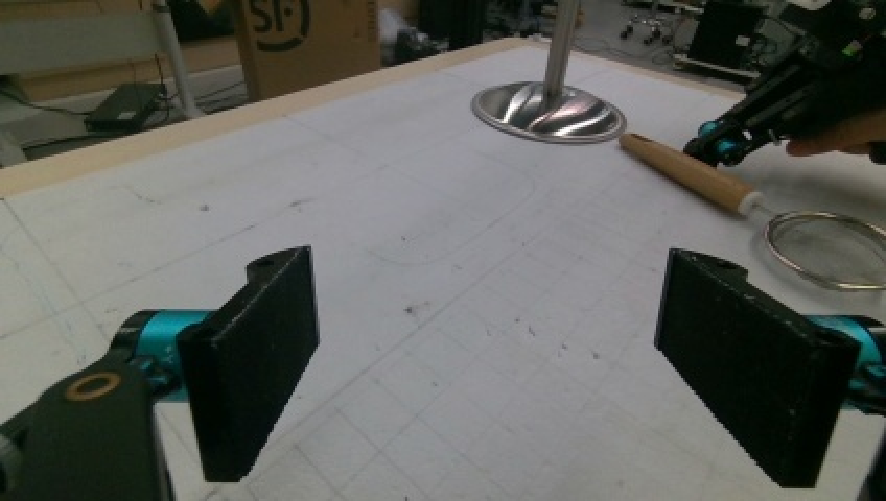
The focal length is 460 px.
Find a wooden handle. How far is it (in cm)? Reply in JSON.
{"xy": [711, 182], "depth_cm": 32.4}
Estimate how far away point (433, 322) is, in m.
0.218
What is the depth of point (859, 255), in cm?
28.9
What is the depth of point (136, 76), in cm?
206.6
